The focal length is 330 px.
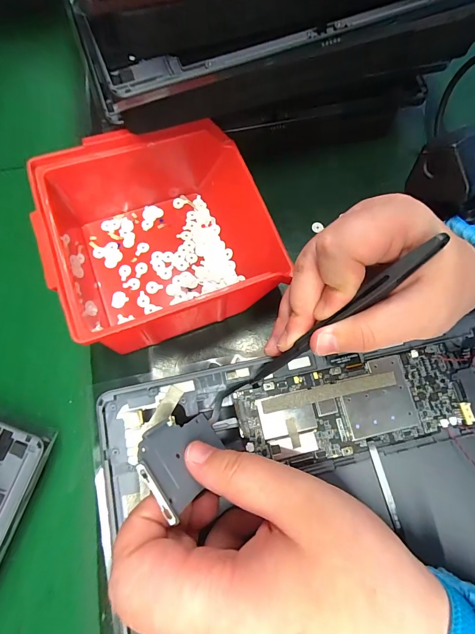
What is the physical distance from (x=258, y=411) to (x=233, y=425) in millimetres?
16

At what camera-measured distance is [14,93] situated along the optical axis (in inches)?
21.77

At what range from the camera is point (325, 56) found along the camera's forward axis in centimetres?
19.2

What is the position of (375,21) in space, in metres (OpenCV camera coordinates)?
(0.079, -0.170, 0.187)

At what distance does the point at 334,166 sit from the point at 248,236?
114 mm

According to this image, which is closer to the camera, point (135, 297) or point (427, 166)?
point (427, 166)

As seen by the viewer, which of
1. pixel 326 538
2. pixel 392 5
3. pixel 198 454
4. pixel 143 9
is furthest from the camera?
pixel 392 5

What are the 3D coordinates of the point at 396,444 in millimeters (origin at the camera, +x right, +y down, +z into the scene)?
(85, 68, 173)

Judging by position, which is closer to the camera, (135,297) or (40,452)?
(40,452)

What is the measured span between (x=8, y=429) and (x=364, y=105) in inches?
13.86

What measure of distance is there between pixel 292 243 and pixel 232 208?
0.180 ft

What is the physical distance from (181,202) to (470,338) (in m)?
0.221

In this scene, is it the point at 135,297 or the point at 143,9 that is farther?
the point at 135,297

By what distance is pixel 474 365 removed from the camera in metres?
0.185

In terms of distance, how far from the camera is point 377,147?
0.280 meters

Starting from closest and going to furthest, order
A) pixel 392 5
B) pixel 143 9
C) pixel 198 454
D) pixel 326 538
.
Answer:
pixel 326 538, pixel 198 454, pixel 143 9, pixel 392 5

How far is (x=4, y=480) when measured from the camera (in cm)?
19.5

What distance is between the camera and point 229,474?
0.422 feet

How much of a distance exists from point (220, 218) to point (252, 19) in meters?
0.117

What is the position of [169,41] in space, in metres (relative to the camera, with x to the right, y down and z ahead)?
(-0.037, -0.149, 0.176)

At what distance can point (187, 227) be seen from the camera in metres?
0.256

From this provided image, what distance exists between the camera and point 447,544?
16.4 cm

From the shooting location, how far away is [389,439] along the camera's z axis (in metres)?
0.174
